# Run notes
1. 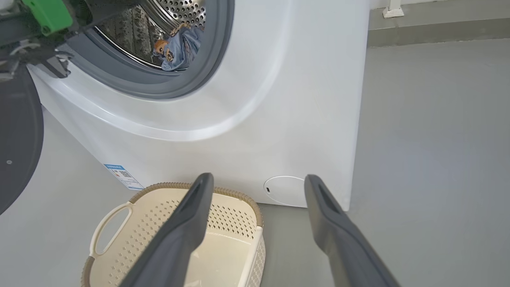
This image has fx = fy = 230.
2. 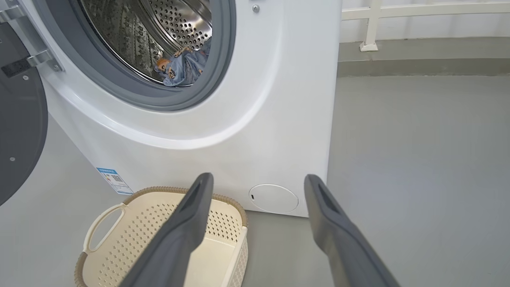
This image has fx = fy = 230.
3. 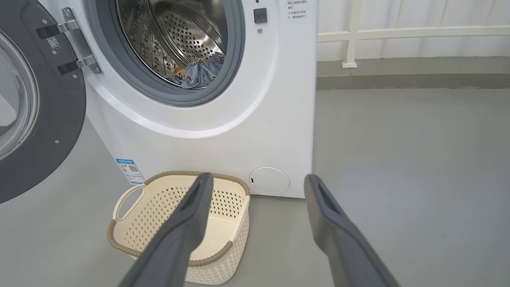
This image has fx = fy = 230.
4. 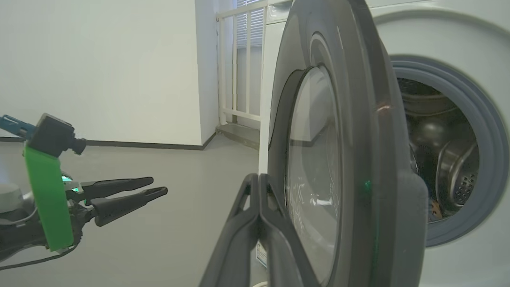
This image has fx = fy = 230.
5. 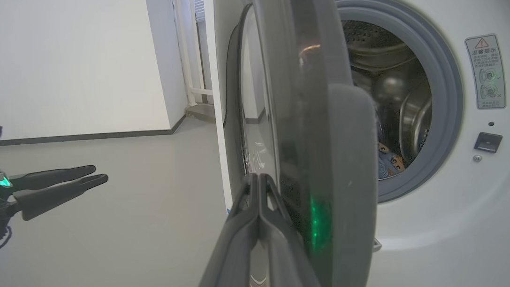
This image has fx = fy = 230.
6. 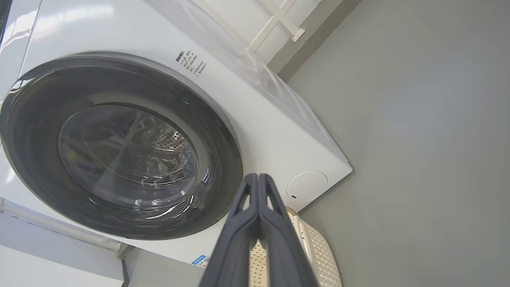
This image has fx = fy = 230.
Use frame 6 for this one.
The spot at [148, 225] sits 56.6 cm from the camera.
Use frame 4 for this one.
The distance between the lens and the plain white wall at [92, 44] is 147.8 cm.
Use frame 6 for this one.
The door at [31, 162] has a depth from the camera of 41.8 cm.
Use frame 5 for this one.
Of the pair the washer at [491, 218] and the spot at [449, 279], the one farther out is the spot at [449, 279].
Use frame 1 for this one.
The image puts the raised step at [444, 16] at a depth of 80.0 cm.
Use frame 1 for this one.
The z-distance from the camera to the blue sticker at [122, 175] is 57.9 cm.
